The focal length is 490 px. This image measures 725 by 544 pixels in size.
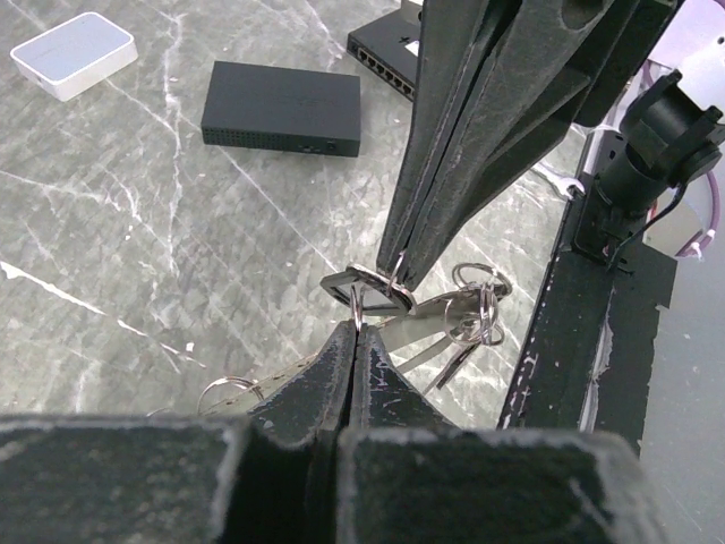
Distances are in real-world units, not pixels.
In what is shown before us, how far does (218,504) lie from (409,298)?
0.114 meters

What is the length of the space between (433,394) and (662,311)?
25.8cm

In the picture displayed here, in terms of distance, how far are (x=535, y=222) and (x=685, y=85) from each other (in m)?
0.179

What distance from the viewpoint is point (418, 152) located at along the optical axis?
0.122 meters

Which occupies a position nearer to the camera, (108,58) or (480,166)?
(480,166)

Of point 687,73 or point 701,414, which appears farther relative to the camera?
point 701,414

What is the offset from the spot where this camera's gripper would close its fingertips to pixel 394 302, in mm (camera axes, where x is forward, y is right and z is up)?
(-4, 10, 10)

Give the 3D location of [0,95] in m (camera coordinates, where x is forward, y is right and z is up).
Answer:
(0.501, -0.364, 0.177)

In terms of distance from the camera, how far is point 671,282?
492 mm

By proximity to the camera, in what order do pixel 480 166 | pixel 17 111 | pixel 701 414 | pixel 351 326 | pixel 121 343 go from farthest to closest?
1. pixel 17 111
2. pixel 701 414
3. pixel 121 343
4. pixel 351 326
5. pixel 480 166

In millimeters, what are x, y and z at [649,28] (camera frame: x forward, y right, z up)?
(124, 75, 63)

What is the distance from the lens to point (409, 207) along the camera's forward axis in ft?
0.420

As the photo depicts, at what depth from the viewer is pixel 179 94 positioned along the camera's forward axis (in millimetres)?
535

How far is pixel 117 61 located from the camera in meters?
0.532

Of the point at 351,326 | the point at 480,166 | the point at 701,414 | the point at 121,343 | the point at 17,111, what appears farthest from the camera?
the point at 17,111

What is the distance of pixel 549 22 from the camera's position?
0.102 meters

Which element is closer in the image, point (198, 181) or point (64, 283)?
point (64, 283)

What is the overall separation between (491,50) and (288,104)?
43.4 centimetres

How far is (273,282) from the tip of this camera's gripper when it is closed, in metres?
0.300

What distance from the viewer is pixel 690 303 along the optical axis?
19.07 inches

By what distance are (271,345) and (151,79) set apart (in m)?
0.337

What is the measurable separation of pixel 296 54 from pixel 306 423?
23.37 inches

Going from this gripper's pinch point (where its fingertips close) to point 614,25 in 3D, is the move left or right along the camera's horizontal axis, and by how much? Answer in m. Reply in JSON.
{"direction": "right", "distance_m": 0.064}

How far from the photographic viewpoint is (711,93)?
38.9 centimetres

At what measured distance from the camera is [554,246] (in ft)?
1.653

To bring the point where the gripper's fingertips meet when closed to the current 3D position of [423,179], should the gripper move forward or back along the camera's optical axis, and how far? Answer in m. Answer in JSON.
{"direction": "back", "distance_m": 0.026}

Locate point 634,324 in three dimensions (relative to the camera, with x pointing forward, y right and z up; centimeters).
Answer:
(46.1, 26.4, -5.1)
